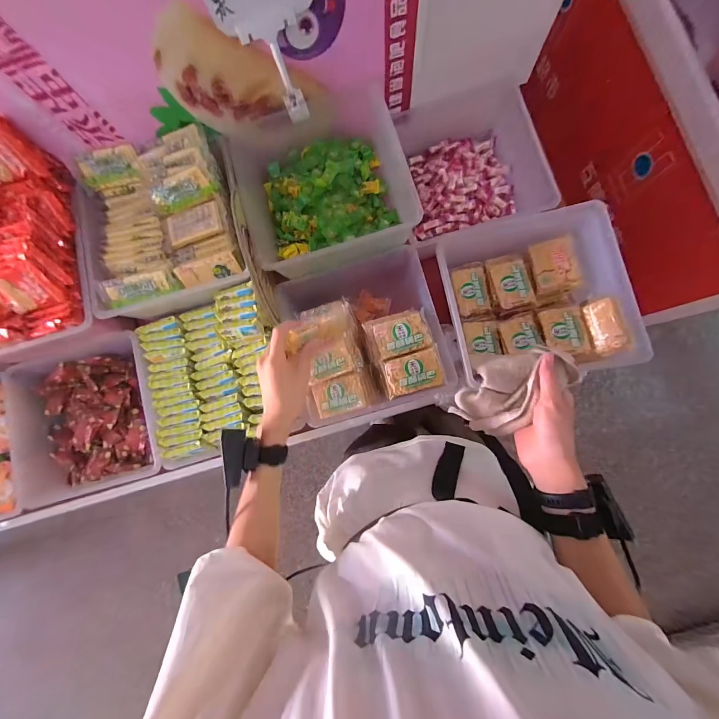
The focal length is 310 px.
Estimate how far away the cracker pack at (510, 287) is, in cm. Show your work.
Endpoints: (502, 256), (518, 311)
Actual size ≈ 11.8 cm
Apparent size = √((518 − 502)² + (311 − 256)²) = 57 px
Distance = focal length × actual size ÷ apparent size = 310 × 11.8 ÷ 57 = 64.2 cm
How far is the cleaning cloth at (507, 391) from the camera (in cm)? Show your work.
Endpoints: (471, 429), (562, 352)
Actual size ≈ 16.1 cm
Apparent size = √((562 − 471)² + (429 − 352)²) = 119 px
Distance = focal length × actual size ÷ apparent size = 310 × 16.1 ÷ 119 = 41.9 cm
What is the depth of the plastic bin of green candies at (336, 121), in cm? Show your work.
Endpoints: (242, 212), (405, 158)
Actual size ≈ 34.5 cm
Apparent size = √((405 − 242)² + (212 − 158)²) = 172 px
Distance = focal length × actual size ÷ apparent size = 310 × 34.5 ÷ 172 = 62.2 cm
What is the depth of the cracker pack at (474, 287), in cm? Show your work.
Endpoints: (465, 265), (476, 316)
Actual size ≈ 11.1 cm
Apparent size = √((476 − 465)² + (316 − 265)²) = 52 px
Distance = focal length × actual size ÷ apparent size = 310 × 11.1 ÷ 52 = 66.2 cm
